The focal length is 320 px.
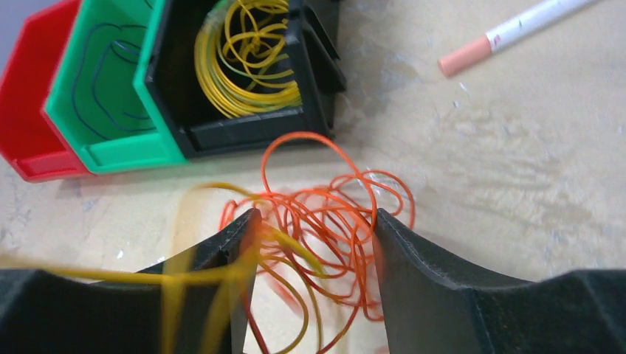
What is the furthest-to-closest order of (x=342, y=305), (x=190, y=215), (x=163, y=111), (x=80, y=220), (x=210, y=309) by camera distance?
1. (x=80, y=220)
2. (x=190, y=215)
3. (x=163, y=111)
4. (x=342, y=305)
5. (x=210, y=309)

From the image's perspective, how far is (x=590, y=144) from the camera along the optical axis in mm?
166

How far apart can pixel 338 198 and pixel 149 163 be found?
0.542 feet

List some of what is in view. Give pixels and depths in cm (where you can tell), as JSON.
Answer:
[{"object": "loose pen", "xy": [509, 29], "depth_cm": 19.3}, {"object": "yellow cable", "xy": [184, 276]}, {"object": "black bin", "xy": [317, 81]}, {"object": "green bin", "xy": [96, 133], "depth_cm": 28.3}, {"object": "red bin", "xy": [29, 110], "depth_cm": 34.7}]

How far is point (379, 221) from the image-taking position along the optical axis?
0.129 metres

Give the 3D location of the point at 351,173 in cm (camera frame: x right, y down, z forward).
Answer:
(2.2, -0.6, 22.0)

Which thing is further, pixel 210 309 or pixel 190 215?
pixel 190 215

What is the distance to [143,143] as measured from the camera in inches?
10.04

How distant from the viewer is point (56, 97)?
26.5 centimetres

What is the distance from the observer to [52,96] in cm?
26.6

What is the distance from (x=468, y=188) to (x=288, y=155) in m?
0.128

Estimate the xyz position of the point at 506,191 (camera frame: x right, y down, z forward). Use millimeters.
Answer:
(104, 5, 176)

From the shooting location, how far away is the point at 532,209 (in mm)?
168

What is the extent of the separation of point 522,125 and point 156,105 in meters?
0.237

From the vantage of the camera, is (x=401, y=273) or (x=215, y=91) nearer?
(x=401, y=273)

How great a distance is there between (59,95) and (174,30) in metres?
0.124

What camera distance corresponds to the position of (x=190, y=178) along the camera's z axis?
0.285 metres

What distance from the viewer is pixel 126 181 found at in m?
0.323
